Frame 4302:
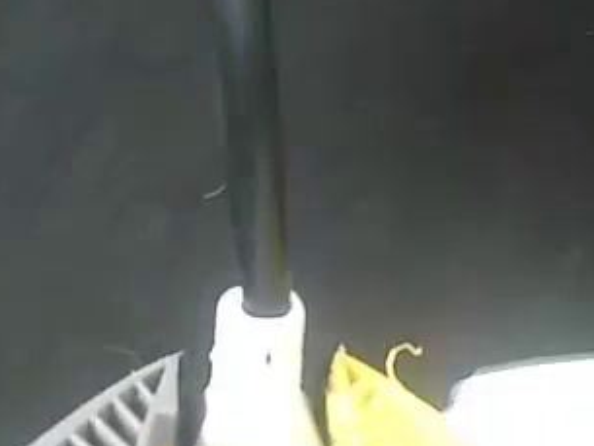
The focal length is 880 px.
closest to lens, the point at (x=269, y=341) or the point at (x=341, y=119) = point at (x=269, y=341)
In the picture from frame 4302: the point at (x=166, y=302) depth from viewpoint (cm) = 22.0
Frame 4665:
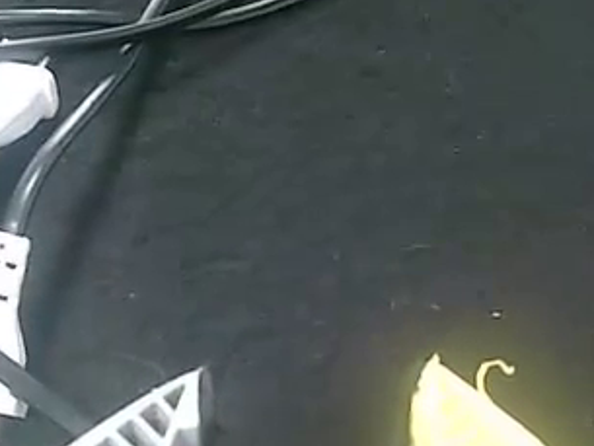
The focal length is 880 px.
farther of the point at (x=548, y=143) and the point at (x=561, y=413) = point at (x=548, y=143)
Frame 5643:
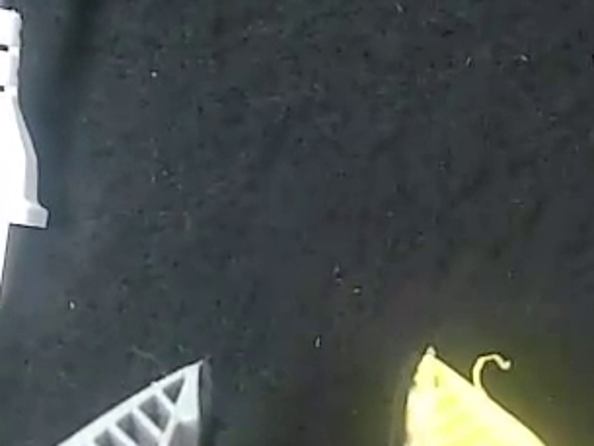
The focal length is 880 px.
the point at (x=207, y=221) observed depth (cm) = 16.8
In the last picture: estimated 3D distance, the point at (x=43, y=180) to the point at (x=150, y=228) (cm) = 2.3
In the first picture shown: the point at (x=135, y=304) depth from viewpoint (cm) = 22.1
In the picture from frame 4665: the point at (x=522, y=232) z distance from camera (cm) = 23.4
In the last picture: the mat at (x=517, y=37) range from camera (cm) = 18.2
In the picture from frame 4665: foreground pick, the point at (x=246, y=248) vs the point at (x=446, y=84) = point at (x=246, y=248)
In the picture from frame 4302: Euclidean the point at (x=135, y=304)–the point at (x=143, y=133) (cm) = 4.3
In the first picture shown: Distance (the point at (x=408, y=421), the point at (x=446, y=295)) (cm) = 10.4
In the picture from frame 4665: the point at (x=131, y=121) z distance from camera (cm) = 23.7
